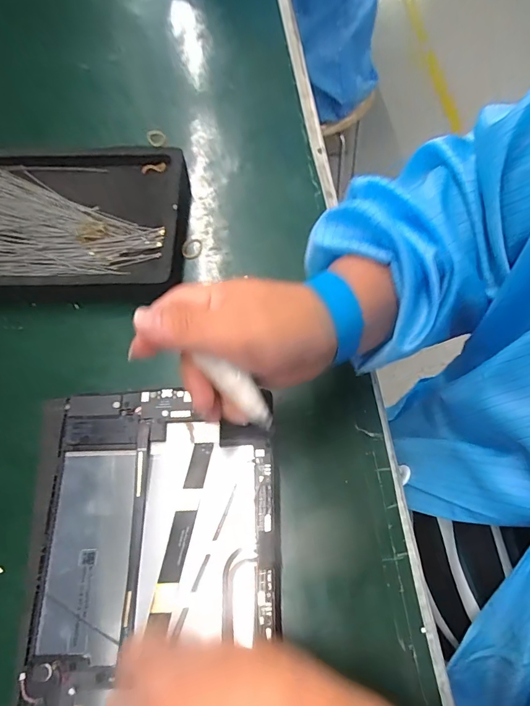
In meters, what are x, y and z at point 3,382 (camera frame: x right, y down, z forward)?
(-0.211, 0.033, 0.352)

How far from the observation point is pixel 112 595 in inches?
9.12

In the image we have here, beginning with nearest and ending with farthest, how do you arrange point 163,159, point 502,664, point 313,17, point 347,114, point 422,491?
point 502,664
point 422,491
point 163,159
point 313,17
point 347,114

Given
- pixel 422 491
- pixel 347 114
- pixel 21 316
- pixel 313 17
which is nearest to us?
pixel 422 491

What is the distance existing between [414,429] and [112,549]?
261 millimetres

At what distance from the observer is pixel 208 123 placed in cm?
51.5

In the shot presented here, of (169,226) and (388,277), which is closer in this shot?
(388,277)

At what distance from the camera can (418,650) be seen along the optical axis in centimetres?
21.5

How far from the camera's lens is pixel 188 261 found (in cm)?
40.7

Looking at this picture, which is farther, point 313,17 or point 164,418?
point 313,17

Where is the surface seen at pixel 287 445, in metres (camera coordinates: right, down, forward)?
(0.018, 0.078, 0.315)

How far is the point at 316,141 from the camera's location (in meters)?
0.481

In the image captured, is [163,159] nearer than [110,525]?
No

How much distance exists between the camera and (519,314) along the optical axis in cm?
25.2

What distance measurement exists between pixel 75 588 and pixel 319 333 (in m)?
0.218

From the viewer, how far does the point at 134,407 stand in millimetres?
301

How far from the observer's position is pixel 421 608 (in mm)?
231

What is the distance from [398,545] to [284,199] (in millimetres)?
339

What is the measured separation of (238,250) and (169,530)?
0.861ft

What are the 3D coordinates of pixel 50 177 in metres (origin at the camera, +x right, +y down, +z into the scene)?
(-0.198, -0.147, 0.459)

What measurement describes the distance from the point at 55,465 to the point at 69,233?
0.715ft

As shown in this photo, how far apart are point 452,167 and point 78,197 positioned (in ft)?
1.061

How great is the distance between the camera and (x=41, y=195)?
44.1cm
